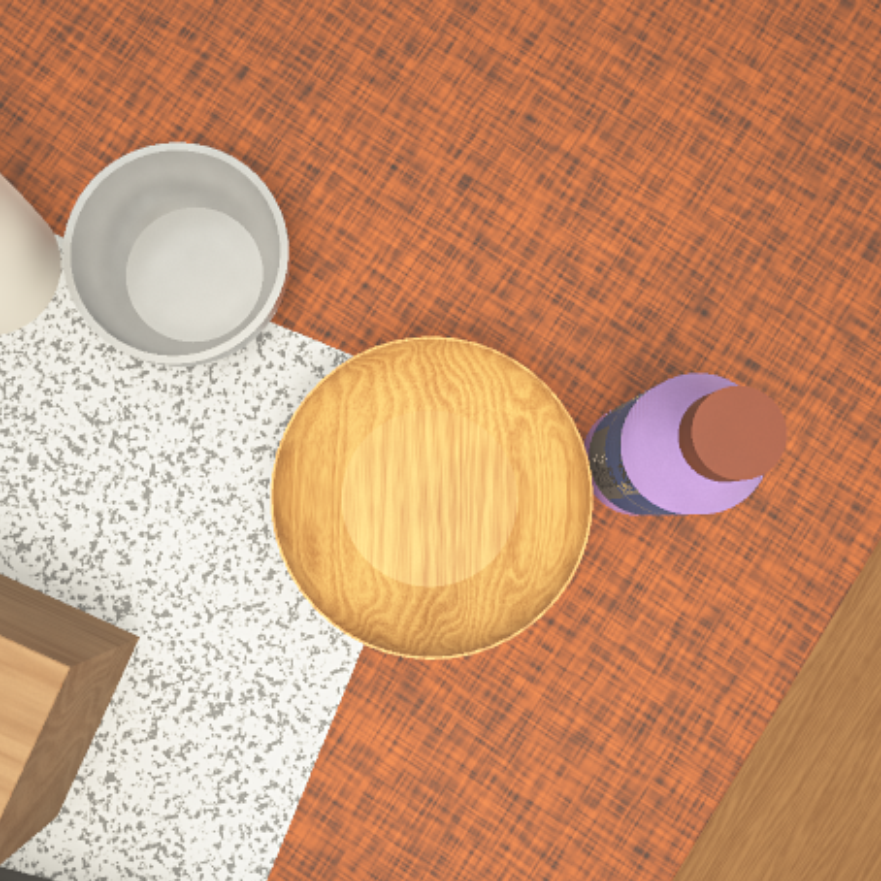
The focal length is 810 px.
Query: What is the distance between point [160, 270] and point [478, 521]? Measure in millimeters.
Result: 183
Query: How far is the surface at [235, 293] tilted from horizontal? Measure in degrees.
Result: 0
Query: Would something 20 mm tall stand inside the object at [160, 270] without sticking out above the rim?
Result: yes
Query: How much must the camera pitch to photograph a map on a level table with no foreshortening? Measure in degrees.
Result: 6
